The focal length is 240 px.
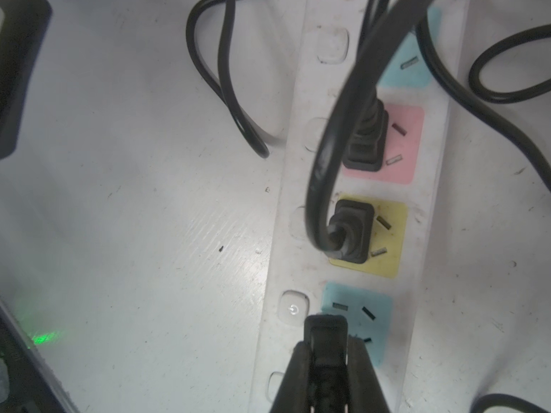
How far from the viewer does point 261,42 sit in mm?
174

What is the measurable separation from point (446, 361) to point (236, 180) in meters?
0.169

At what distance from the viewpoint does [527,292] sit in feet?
0.356

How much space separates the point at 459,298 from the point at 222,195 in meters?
0.163

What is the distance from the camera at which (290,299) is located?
0.431 ft

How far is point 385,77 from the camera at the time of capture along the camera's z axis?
4.45 inches

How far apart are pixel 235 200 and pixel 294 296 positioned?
78 millimetres

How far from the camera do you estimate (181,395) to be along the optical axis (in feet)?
0.612

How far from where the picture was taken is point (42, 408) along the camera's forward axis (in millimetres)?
226

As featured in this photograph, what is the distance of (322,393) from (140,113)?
220mm

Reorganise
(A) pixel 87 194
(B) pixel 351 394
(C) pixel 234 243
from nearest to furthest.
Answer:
1. (B) pixel 351 394
2. (C) pixel 234 243
3. (A) pixel 87 194

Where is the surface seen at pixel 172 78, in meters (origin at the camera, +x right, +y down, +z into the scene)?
(-0.076, -0.090, 0.201)

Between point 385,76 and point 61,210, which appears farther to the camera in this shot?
point 61,210

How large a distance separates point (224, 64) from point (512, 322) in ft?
0.753

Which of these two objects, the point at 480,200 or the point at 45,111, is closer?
the point at 480,200

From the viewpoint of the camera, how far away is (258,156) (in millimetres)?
171

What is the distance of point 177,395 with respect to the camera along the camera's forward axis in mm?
188

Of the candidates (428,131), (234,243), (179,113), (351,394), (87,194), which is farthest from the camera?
(87,194)

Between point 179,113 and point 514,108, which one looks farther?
point 179,113

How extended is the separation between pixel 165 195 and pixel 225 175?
5.3 cm

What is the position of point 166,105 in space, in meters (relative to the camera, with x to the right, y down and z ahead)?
(-0.080, -0.072, 0.202)

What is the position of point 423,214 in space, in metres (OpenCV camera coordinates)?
(0.072, 0.003, 0.107)

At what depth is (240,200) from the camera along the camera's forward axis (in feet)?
0.576
